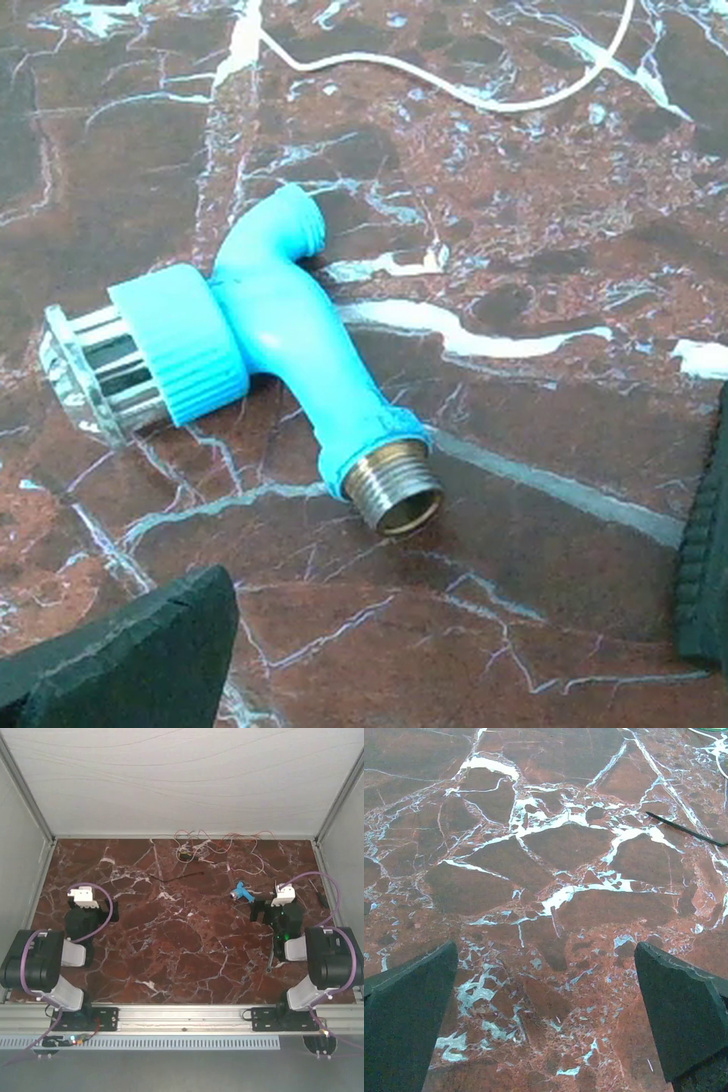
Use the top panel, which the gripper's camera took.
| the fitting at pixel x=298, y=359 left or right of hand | left |
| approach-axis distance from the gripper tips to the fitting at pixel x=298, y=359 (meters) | 0.072 |
